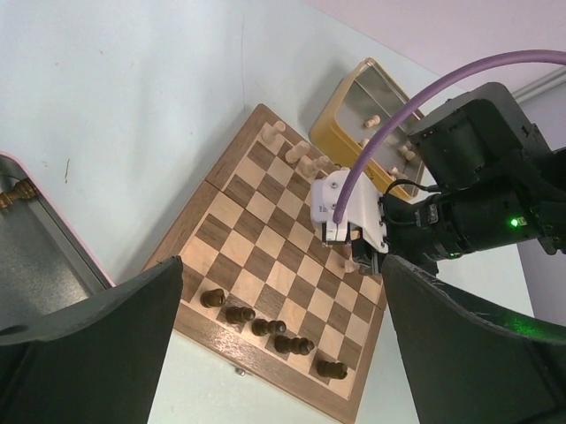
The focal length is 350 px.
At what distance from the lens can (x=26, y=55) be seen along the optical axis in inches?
13.05

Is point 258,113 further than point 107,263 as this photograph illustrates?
Yes

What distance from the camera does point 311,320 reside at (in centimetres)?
39.2

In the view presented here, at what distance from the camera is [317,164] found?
1.406 feet

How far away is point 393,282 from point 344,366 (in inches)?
10.26

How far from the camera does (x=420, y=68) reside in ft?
2.444

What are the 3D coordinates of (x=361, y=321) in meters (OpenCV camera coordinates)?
(0.094, 0.133, 0.430)

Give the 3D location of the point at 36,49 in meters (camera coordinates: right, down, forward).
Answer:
(-0.246, -0.163, 0.338)

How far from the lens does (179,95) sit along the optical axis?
1.344 ft

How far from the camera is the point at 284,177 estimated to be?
42.8 cm

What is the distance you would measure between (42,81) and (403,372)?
549 millimetres

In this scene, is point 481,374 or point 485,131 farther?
point 485,131

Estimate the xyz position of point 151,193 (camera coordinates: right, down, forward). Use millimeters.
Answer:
(-140, -22, 360)

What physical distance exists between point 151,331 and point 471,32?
79.8 centimetres

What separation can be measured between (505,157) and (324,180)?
0.129 metres

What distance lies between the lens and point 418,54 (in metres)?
0.722

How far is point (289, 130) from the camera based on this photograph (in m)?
0.456

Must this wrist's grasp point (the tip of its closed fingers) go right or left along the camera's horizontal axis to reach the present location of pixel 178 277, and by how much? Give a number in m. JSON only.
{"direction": "left", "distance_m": 0.043}

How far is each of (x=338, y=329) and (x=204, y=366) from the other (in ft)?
0.519

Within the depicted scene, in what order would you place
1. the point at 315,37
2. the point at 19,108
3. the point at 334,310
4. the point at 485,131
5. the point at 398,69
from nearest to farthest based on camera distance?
1. the point at 485,131
2. the point at 19,108
3. the point at 334,310
4. the point at 315,37
5. the point at 398,69

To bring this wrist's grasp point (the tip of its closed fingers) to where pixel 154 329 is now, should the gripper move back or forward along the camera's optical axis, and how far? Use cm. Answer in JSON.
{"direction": "back", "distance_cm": 3.2}

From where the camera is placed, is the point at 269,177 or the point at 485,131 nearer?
the point at 485,131

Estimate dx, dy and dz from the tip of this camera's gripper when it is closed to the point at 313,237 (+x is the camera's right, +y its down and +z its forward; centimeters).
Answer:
(3.6, 1.0, 27.7)

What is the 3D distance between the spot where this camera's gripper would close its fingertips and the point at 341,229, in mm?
127

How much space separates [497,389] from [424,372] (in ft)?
0.130

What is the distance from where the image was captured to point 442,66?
0.760m

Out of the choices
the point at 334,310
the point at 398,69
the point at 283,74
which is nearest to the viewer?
the point at 334,310
